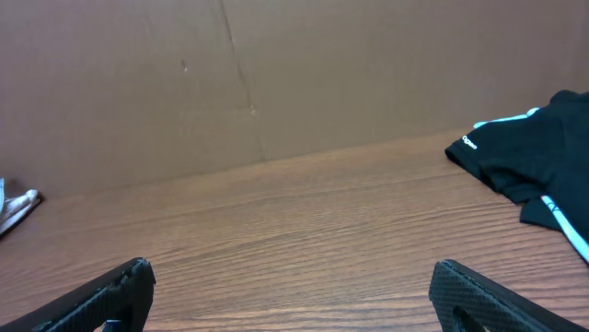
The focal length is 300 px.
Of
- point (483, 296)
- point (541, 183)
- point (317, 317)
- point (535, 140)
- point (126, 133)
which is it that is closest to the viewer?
point (483, 296)

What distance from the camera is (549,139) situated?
1.310 feet

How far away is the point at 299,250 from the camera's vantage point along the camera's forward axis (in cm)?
37.7

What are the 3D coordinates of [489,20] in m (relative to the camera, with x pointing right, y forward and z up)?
(0.340, 0.510, 0.248)

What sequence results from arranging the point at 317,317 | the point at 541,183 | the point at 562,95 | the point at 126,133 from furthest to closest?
the point at 126,133, the point at 562,95, the point at 541,183, the point at 317,317

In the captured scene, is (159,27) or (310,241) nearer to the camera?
(310,241)

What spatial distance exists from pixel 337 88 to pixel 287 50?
0.386 ft

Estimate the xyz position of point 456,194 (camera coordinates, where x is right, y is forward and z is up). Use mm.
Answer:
(229, 411, -41)

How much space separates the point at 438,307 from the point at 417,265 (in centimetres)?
25.1

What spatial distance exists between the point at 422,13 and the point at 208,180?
509 millimetres

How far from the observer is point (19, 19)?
0.52 m

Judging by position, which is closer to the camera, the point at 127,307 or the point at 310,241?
the point at 127,307

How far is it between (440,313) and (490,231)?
307 millimetres

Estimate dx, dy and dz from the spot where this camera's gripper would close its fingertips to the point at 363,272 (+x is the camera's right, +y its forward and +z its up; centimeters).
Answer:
(7.8, 23.0, -8.2)

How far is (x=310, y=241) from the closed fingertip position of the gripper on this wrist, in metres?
0.30

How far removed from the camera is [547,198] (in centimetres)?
34.2

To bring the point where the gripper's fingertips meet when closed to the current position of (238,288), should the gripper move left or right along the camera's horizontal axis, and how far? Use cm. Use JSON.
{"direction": "left", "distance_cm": 6.1}

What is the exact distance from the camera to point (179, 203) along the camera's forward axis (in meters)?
0.56

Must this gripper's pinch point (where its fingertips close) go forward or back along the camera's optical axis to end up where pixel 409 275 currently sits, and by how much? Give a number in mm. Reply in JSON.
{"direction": "forward", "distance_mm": 214}

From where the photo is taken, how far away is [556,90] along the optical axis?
21.99 inches

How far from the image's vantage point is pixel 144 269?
9.0 cm

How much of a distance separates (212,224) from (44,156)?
0.48 meters

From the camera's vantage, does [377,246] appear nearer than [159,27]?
Yes

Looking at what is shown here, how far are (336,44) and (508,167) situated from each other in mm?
333

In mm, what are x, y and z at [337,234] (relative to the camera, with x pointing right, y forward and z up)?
(59, 389, -91)

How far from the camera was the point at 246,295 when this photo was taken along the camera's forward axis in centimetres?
33.1

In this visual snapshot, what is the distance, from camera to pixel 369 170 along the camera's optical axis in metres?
0.52
